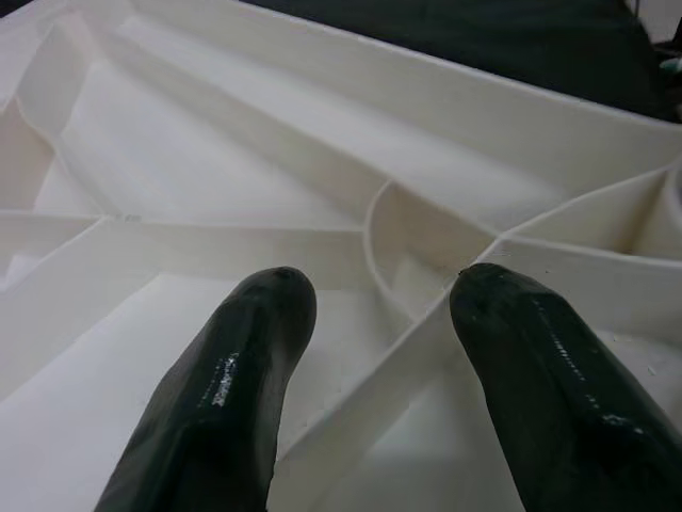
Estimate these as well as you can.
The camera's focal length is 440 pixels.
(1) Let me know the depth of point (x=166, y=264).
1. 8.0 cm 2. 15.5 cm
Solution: 2. 15.5 cm
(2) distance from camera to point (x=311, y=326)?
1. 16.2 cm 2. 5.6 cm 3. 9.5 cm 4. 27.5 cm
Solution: 3. 9.5 cm
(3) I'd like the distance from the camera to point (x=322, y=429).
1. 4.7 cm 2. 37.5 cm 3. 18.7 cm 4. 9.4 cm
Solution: 4. 9.4 cm
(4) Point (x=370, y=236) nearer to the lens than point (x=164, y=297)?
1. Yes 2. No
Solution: 1. Yes
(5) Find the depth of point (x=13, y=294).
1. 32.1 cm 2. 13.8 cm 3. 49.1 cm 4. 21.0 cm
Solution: 2. 13.8 cm
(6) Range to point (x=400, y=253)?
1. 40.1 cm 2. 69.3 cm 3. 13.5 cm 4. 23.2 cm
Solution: 3. 13.5 cm
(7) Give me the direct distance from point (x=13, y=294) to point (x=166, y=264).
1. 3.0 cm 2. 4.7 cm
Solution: 2. 4.7 cm
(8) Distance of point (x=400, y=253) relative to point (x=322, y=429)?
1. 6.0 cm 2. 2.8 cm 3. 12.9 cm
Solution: 1. 6.0 cm
